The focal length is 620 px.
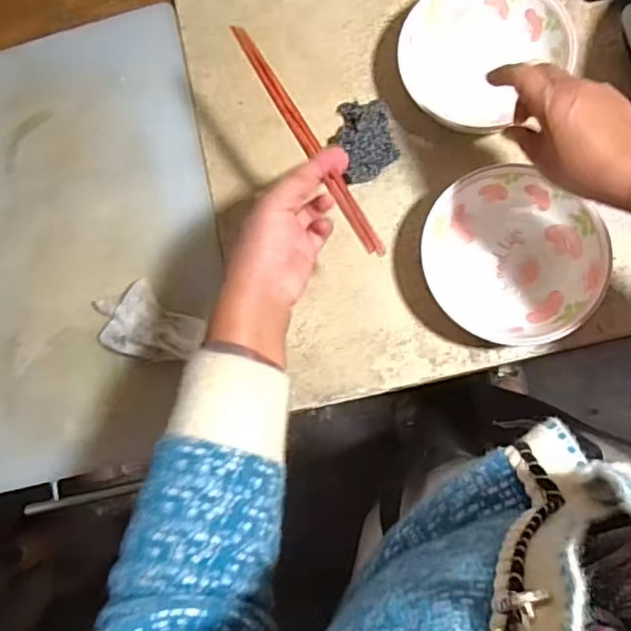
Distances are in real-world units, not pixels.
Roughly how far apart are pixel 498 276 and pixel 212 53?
16.64 inches

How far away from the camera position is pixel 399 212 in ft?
2.186

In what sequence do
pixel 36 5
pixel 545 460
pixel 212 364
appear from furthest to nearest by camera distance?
pixel 36 5, pixel 212 364, pixel 545 460

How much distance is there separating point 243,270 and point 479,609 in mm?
275

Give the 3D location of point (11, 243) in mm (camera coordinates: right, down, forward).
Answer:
(-354, -85, 717)

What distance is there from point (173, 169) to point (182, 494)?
1.372 feet

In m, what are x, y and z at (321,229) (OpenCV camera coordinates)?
(0.005, -0.075, 0.528)

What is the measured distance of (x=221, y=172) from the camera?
0.707 meters

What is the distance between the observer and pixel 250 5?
0.718 m

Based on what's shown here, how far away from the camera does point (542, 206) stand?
63.2 cm

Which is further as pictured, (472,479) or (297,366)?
(297,366)

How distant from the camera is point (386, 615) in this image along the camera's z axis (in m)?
0.277

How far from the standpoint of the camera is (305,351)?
2.207 feet

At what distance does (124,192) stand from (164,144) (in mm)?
71

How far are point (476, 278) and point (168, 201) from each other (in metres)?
0.354

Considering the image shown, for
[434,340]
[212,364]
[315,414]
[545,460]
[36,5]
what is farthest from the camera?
[315,414]

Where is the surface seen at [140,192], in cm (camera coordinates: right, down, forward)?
(-20.1, -14.1, 70.0)

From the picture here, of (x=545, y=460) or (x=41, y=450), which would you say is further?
(x=41, y=450)

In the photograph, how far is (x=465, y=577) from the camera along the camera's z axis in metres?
0.282

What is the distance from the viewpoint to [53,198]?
2.352 feet

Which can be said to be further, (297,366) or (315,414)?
(315,414)

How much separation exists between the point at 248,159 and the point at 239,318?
314mm

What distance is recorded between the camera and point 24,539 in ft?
4.229
